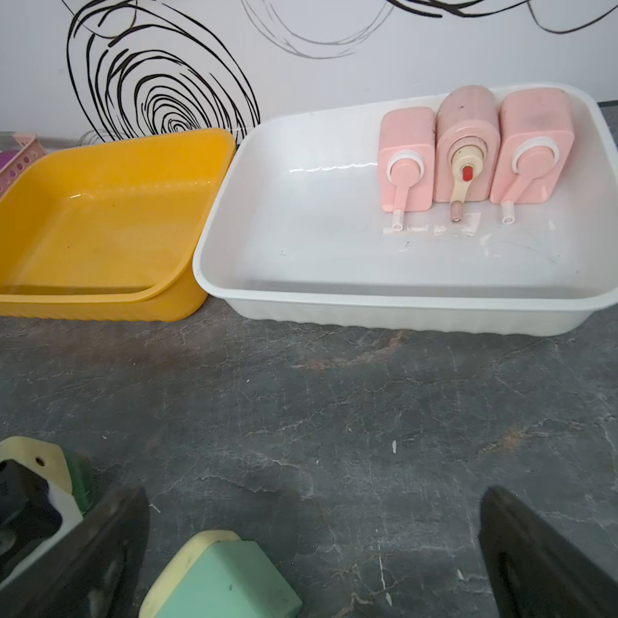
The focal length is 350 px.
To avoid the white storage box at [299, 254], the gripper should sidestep right.
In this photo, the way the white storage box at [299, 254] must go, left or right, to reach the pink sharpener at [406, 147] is right.
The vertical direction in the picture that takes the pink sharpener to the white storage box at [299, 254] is down.
